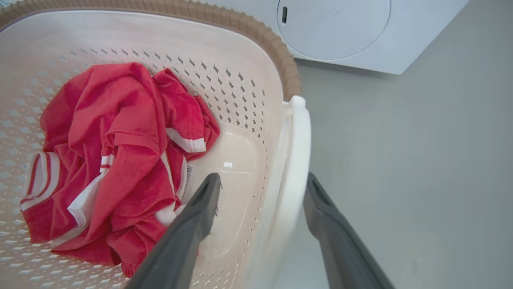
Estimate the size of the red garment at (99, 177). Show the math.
True size ≈ 20.6 cm
Edge pixels: (57, 253), (160, 71)
Size in pixels = √((160 − 57)² + (253 − 71)²) = 209 px
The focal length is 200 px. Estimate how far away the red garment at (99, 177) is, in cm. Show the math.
Distance from the camera = focal length × true size ÷ size in pixels = 200 × 20.6 ÷ 209 = 19.7 cm
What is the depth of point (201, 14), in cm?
14.4
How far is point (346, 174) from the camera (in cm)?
24.9
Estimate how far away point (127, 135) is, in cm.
18.9
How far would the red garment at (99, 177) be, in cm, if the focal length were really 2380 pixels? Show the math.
Distance from the camera = focal length × true size ÷ size in pixels = 2380 × 20.6 ÷ 209 = 234.6 cm
